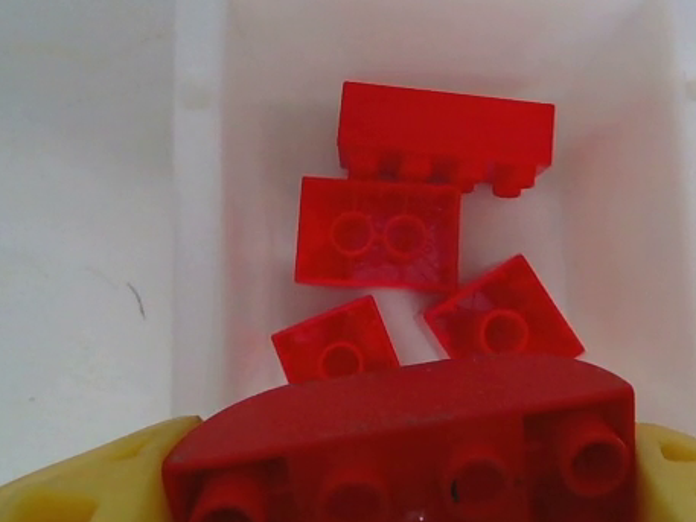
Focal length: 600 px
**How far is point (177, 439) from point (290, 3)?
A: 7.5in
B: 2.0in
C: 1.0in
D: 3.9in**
D

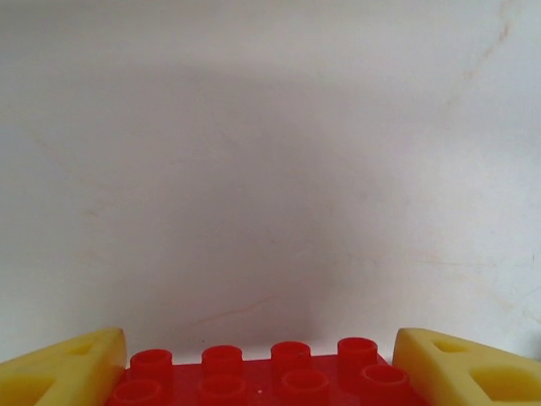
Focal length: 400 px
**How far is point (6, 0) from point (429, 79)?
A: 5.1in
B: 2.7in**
A

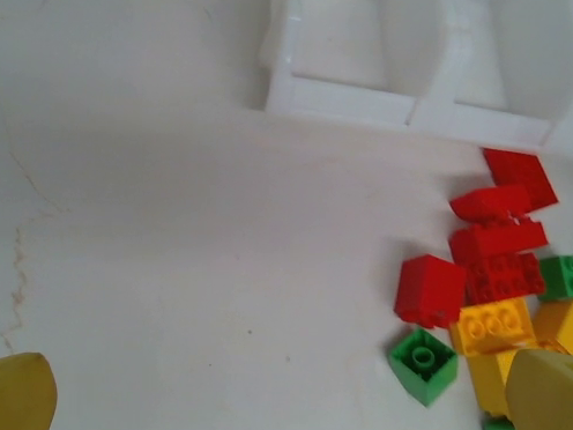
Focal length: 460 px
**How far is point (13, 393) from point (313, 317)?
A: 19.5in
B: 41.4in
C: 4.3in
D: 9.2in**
D

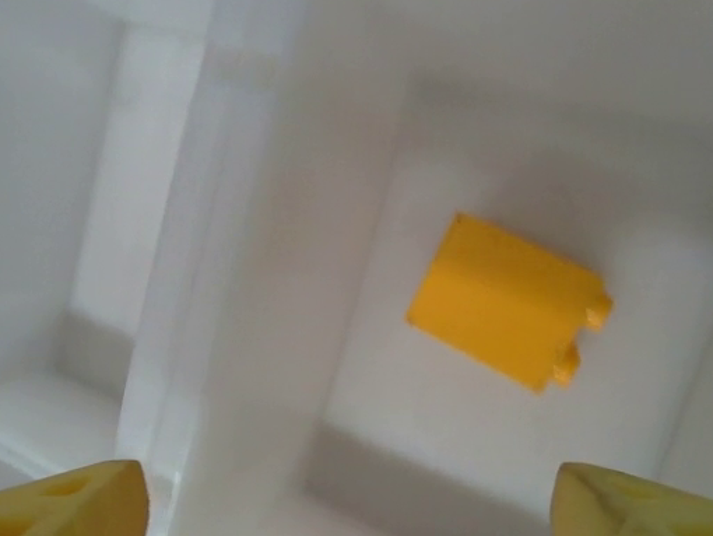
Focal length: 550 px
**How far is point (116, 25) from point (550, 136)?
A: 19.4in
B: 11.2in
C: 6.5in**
C

